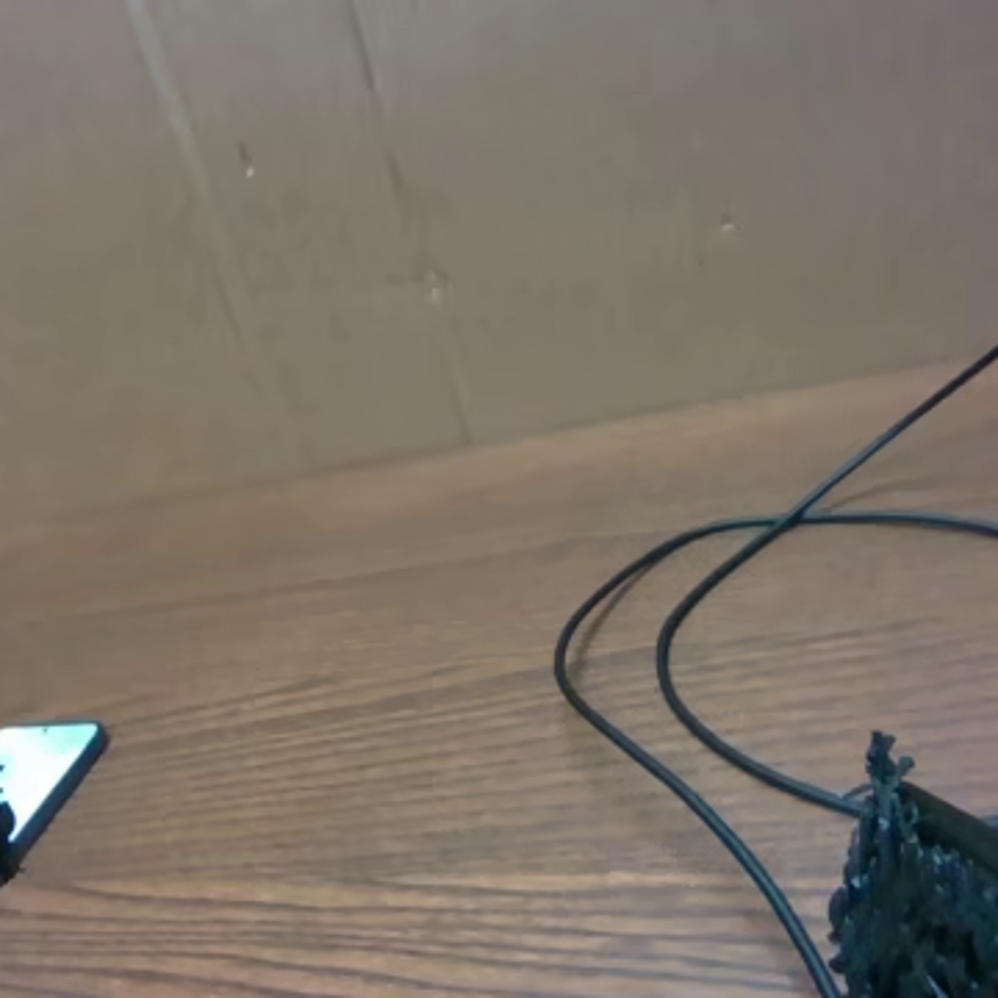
Which way is the phone at (48,752) from the fingertips, left or right, and how far (inches)? Answer: 7.4 inches left
From the camera, how far is the phone at (48,752) (inches)? Answer: 17.5 inches
